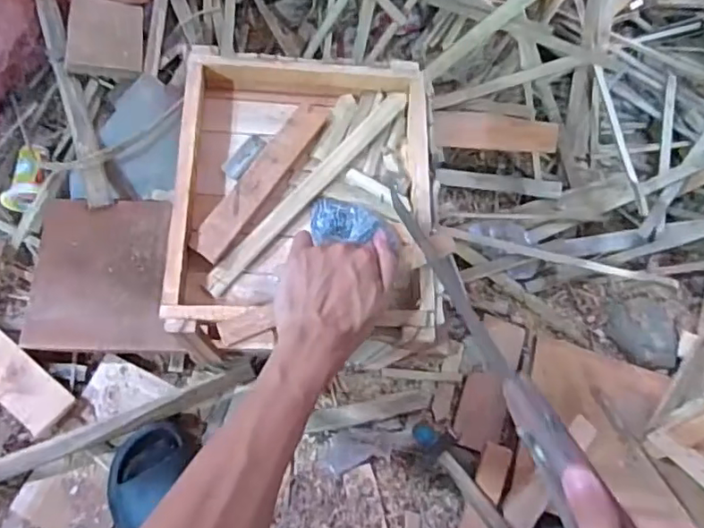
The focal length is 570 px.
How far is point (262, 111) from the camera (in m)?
0.496
